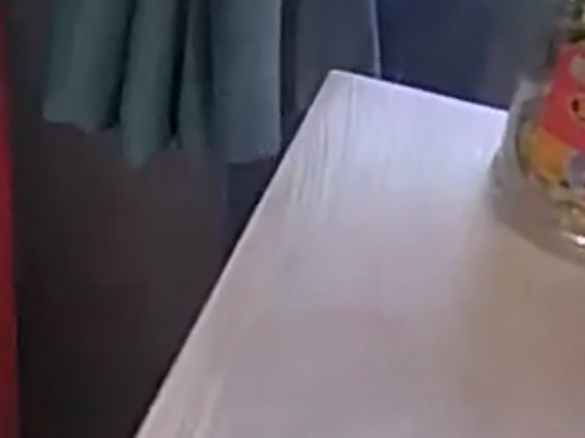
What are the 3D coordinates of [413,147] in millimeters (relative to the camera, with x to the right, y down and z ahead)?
(60, -36, 590)

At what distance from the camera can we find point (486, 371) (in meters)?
0.484

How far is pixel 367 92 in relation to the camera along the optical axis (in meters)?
0.639

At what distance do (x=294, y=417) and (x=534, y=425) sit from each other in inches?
3.68

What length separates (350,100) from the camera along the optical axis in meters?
0.631

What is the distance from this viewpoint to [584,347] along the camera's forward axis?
1.660 feet

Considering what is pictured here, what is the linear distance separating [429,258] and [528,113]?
8.8cm

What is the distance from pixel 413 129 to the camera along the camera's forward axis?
60.7cm

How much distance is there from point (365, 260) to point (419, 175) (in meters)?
0.068

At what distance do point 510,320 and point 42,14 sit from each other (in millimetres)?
434

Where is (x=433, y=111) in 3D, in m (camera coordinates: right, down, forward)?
(0.074, -0.056, 0.622)

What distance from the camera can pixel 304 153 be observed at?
1.925ft

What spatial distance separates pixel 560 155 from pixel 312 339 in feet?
0.469

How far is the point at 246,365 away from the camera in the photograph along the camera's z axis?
0.477 meters

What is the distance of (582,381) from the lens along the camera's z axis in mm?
492

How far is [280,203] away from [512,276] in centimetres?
11.1

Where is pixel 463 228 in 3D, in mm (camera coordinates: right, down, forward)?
(77, 4, 538)

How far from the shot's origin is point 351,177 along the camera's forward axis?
0.572 meters
